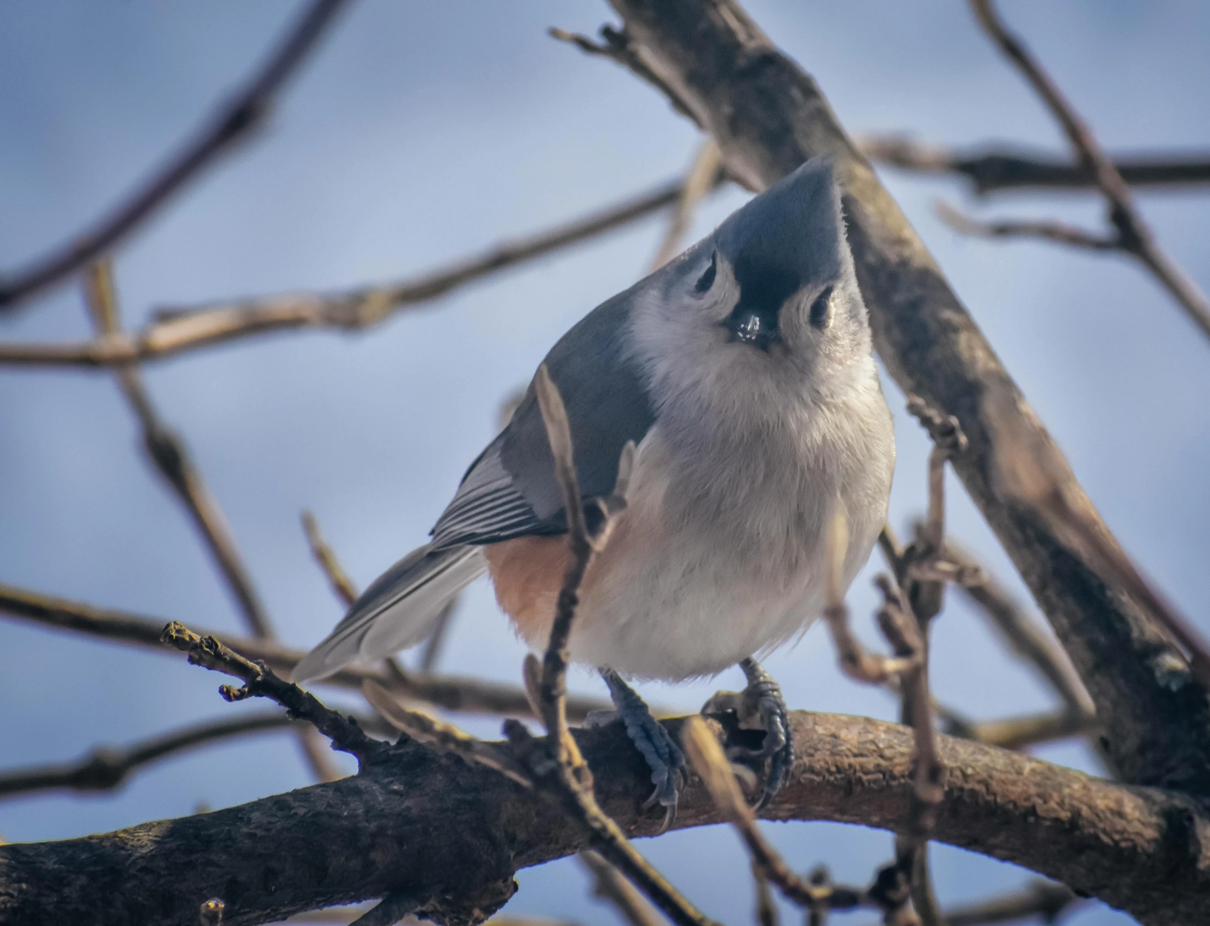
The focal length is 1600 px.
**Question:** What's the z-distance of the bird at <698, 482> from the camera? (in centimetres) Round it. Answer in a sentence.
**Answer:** The range from the camera to the bird at <698, 482> is 27 centimetres.

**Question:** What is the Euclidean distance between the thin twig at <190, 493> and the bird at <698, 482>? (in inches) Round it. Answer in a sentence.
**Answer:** The real-world distance between the thin twig at <190, 493> and the bird at <698, 482> is approximately 4 inches.

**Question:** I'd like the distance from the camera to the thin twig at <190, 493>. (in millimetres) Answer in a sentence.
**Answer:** The thin twig at <190, 493> lies at roughly 305 millimetres from the camera.

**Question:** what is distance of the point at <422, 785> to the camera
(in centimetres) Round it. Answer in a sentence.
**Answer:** From the viewpoint of this photo, the point at <422, 785> is 22 centimetres away.

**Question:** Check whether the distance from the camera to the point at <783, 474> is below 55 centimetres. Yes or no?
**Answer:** yes

